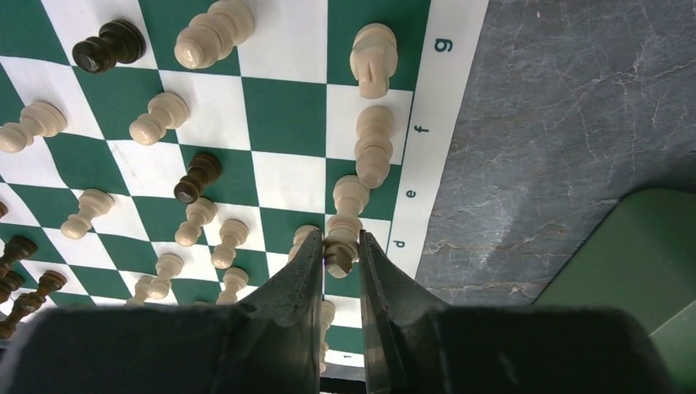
- camera-to-pale pawn @ (42, 119) distance (inches): 6.5
- physical length of the dark pawn @ (109, 48) (inches): 1.1
